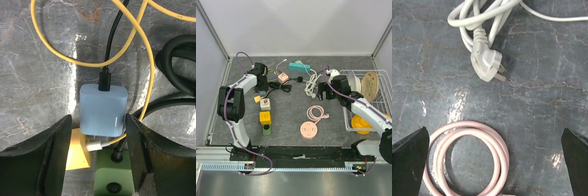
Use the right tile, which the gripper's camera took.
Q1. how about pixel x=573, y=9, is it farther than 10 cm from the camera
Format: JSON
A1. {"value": true}

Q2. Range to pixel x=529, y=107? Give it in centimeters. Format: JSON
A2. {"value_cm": 27.3}

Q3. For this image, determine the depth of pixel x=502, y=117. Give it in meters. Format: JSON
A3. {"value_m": 0.279}

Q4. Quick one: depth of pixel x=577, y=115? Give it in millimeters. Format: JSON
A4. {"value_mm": 262}

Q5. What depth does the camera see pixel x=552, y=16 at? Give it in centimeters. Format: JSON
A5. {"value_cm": 27.2}

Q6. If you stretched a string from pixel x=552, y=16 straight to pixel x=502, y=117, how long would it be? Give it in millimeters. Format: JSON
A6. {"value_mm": 128}

